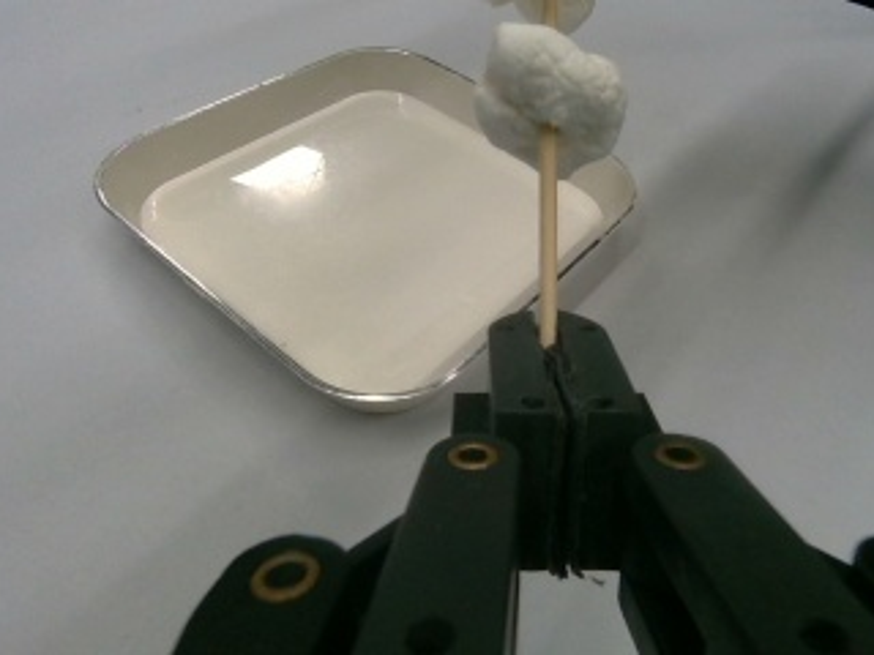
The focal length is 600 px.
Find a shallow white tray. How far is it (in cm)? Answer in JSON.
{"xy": [326, 197], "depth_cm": 22.5}
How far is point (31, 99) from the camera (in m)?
0.248
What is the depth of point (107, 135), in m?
0.238
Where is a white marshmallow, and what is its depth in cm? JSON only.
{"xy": [550, 85], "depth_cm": 11.2}
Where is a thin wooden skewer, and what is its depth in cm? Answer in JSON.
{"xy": [547, 148], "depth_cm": 12.4}
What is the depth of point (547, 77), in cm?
11.1
